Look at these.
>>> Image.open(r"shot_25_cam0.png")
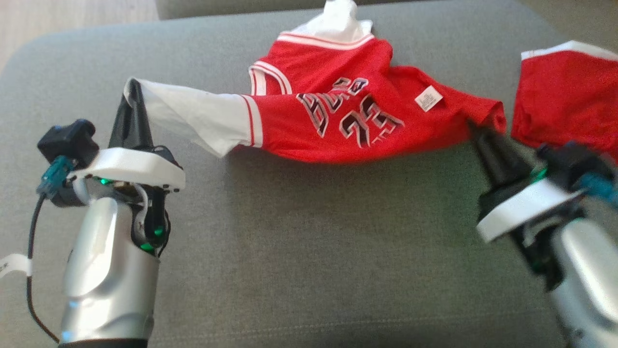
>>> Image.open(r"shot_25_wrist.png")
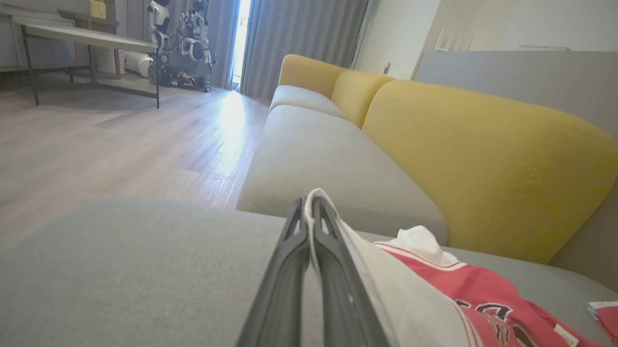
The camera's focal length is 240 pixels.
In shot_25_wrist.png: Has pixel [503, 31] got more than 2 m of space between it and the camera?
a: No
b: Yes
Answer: a
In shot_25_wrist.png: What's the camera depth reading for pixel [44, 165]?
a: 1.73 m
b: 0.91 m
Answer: b
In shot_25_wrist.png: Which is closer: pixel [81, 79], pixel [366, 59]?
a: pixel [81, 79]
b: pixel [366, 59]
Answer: a
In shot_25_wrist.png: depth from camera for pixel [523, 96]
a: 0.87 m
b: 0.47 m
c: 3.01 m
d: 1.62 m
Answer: a
